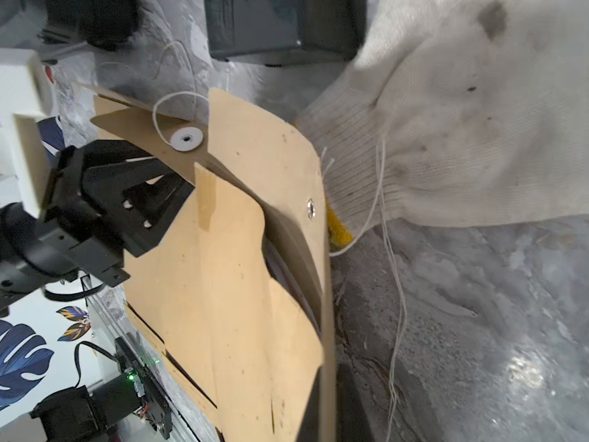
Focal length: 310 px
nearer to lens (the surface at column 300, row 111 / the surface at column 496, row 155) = The surface at column 496, row 155.
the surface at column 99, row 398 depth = 0.554m.
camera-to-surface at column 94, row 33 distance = 0.296m.
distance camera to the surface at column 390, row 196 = 0.150m.
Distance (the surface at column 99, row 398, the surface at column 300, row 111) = 0.583m.
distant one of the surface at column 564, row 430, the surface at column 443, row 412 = The surface at column 443, row 412.
